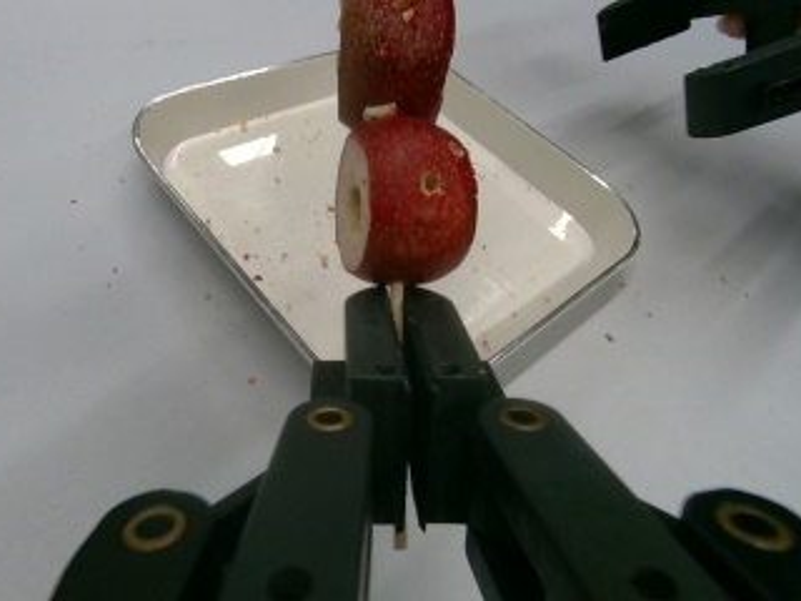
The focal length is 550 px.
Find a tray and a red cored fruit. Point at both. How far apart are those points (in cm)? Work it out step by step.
Tray: pixel (239, 136), depth ≈ 21.9 cm
Red cored fruit: pixel (406, 194), depth ≈ 9.0 cm
Difference across the image ≈ 7.1 cm
Depth difference = 21.9 − 9.0 = 12.9 cm
Straight-line distance = √(difference across the image² + depth difference²) = √(7.1² + 12.9²) = 14.7 cm
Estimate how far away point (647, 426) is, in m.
0.17
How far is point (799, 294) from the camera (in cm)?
22.6
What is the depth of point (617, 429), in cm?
16.8
